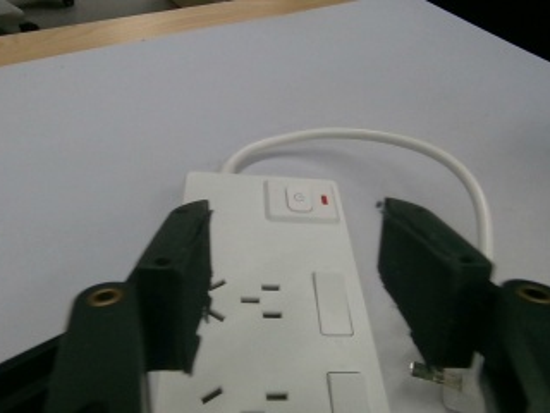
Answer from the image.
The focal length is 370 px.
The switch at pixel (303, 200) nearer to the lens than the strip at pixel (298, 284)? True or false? False
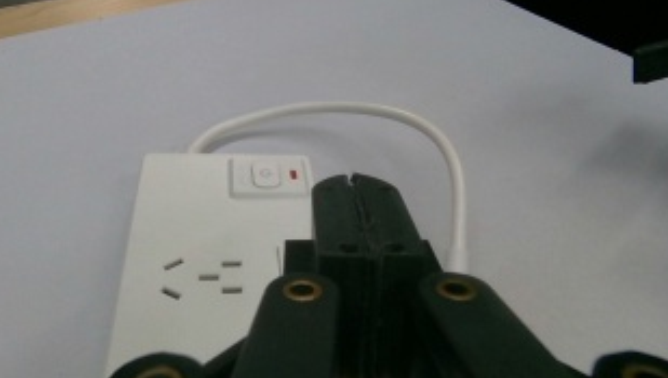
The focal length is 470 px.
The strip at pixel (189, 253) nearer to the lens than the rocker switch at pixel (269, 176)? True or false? True
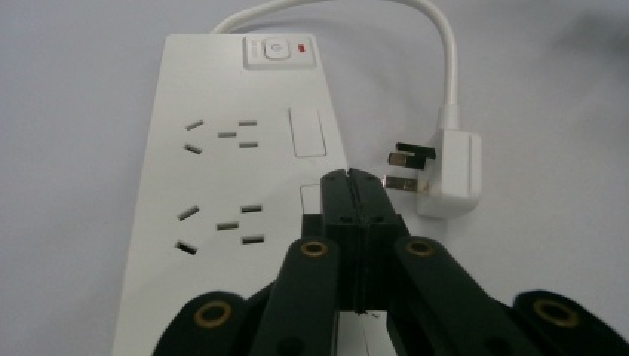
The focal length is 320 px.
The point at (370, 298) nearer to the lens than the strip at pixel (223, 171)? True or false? True
